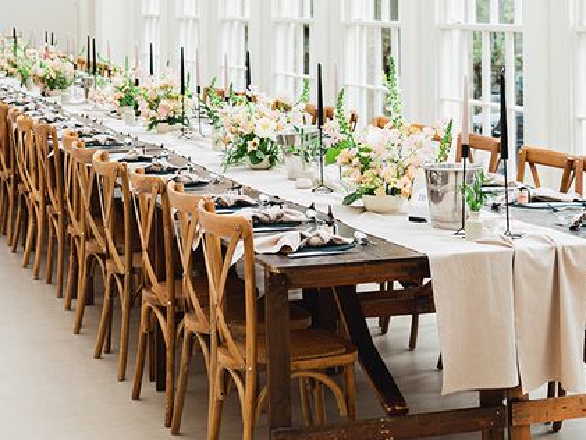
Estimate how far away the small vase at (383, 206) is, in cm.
489.5
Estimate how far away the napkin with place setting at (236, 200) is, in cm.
481.6
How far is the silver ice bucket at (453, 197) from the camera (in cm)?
451.6
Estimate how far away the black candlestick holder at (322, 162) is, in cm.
559.0
